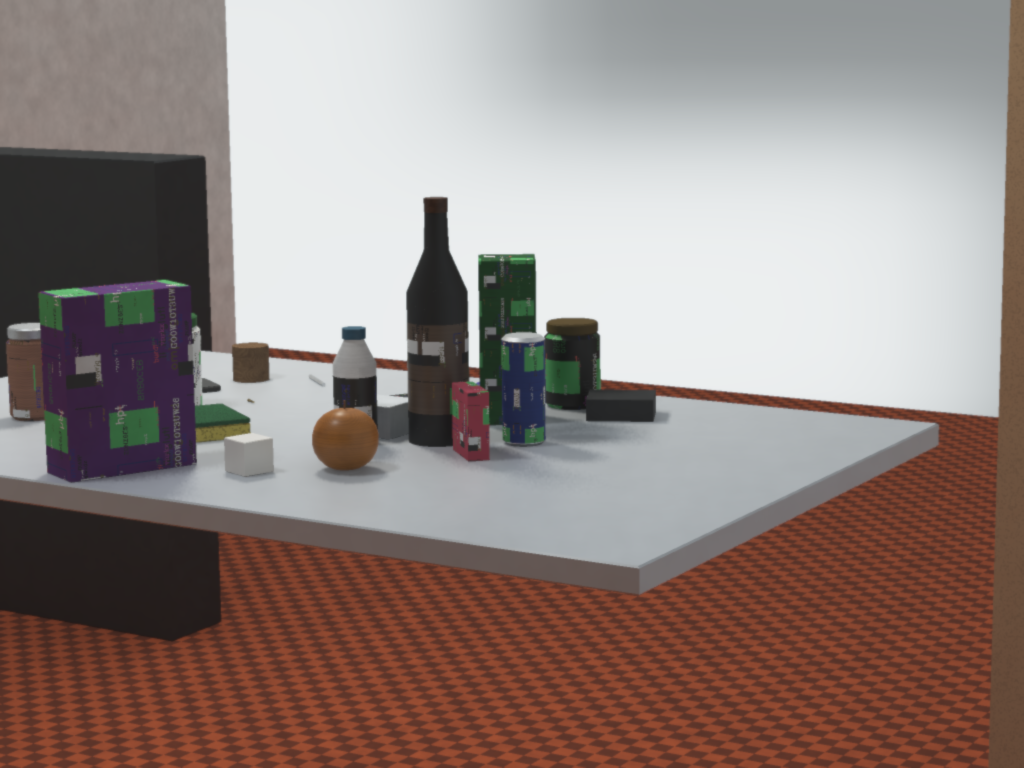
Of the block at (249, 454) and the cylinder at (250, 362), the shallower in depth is the block.
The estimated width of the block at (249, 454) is 5 cm.
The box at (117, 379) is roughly 17 cm across.
